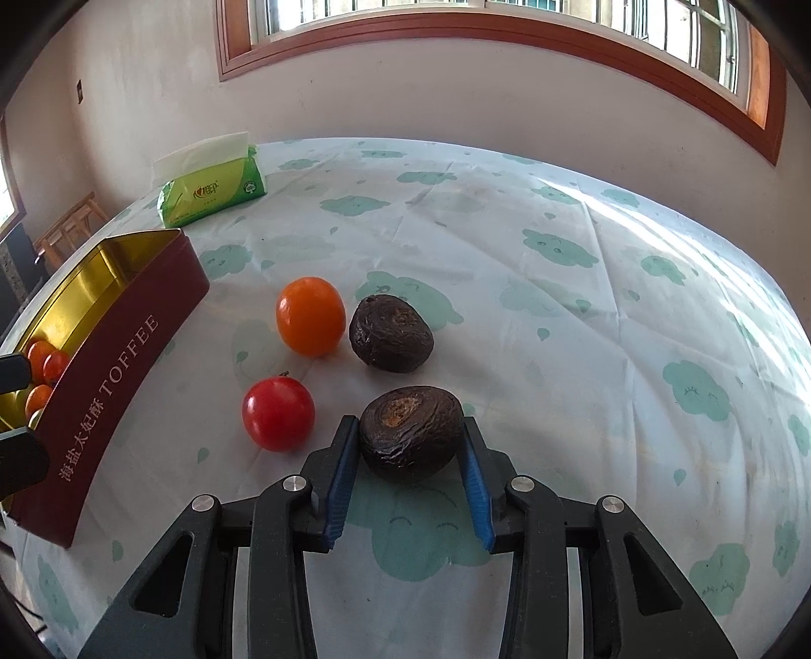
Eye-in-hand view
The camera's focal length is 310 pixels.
- Pushing the small red tomato at (277, 408) rightward: does that bring it nearer the image centre?
- yes
- If this photo were rotated 90 degrees counterclockwise, would the small red tomato at (277, 408) be below or above the dark brown wrinkled fruit at (412, 426)?
- below
